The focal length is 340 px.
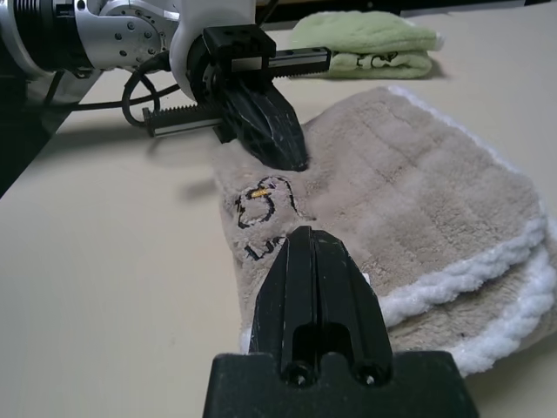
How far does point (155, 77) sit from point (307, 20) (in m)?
0.223

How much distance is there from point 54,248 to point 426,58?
0.385 metres

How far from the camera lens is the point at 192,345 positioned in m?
0.138

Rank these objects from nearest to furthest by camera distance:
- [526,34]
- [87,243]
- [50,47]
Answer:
[87,243] < [50,47] < [526,34]

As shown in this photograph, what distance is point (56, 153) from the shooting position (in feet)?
0.855

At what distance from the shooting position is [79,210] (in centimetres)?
20.6

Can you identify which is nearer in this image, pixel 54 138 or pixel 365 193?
pixel 365 193

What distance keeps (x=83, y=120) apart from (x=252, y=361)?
0.313m

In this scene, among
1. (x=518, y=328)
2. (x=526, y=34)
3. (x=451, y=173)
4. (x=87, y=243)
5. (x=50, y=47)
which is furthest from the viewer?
(x=526, y=34)

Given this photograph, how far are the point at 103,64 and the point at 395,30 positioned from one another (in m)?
0.291

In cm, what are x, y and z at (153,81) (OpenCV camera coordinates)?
(-13.2, -14.3, 37.3)

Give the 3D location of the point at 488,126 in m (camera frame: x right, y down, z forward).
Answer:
(0.177, -0.071, 0.280)

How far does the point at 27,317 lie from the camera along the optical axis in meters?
0.149

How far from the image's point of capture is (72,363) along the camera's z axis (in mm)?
133

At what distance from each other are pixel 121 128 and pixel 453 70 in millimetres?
363

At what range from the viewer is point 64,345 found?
139 mm

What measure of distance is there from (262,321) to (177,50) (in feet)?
0.670

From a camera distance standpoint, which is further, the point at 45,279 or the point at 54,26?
the point at 54,26

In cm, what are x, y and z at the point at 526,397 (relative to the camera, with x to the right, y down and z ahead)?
(8.8, 6.4, 11.9)

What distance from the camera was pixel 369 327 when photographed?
77 mm

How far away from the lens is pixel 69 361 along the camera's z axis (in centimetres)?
13.4

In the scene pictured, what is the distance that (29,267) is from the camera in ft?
0.563

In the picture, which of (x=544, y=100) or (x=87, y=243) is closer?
(x=87, y=243)
